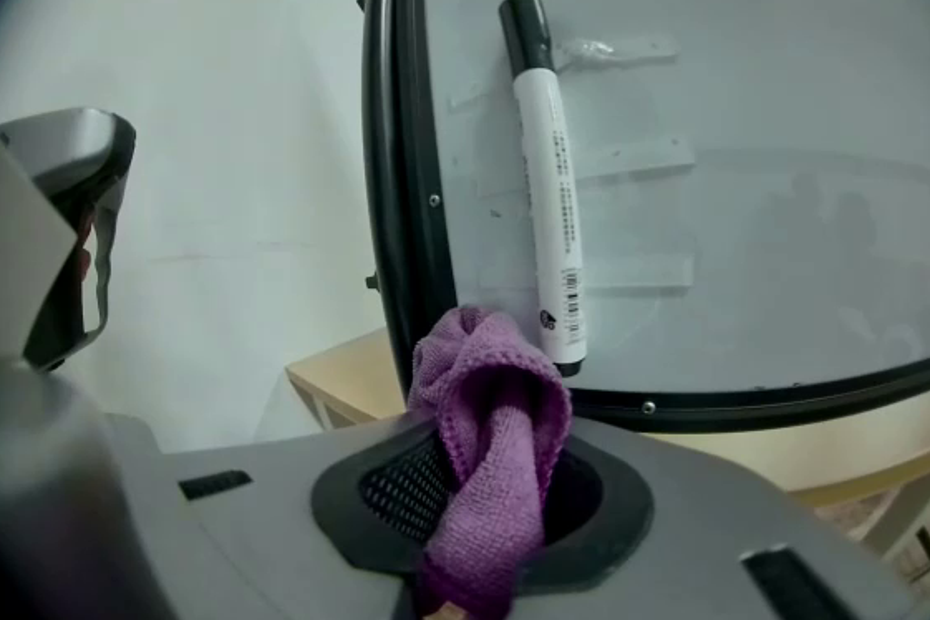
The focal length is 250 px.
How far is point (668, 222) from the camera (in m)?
0.071
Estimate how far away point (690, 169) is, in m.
0.064
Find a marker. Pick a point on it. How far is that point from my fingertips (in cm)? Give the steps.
Where the fingertips would meet: pixel (475, 404), depth ~ 10.7 cm
Marker: pixel (546, 140), depth ~ 7.4 cm
Ahead = object depth - fingertip depth = 7.4 - 10.7 = -3.3 cm
Right of the fingertips ~ 2.5 cm
Down from the fingertips ~ -10.1 cm
Total distance = sqrt(ahead**2 + right**2 + down**2) = sqrt((-3.3)**2 + 2.5**2 + (-10.1)**2) = 10.9 cm
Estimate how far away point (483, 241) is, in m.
0.101
